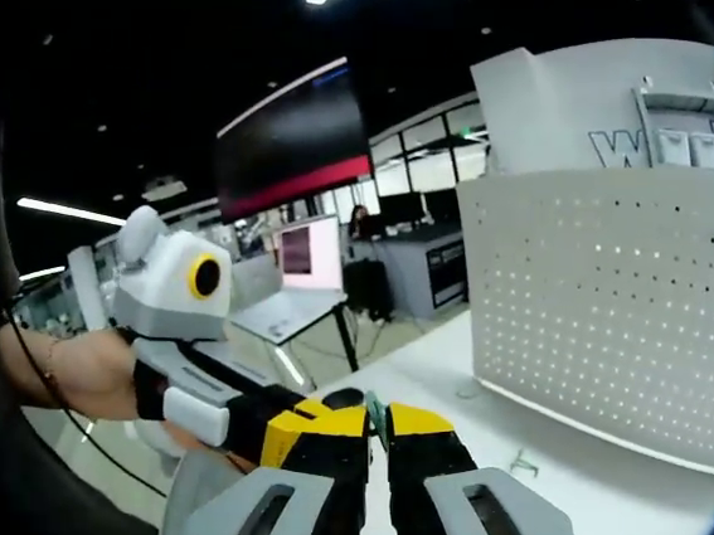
**Tell me: the point at (509, 356) or the point at (251, 273), which is nearer the camera?**
The point at (509, 356), it seems.

**What distance is the point at (535, 115) from the camera at?**
Estimated at 1.81 m.

**The point at (542, 482) and the point at (456, 334): distance?**
Somewhere around 0.46 m.

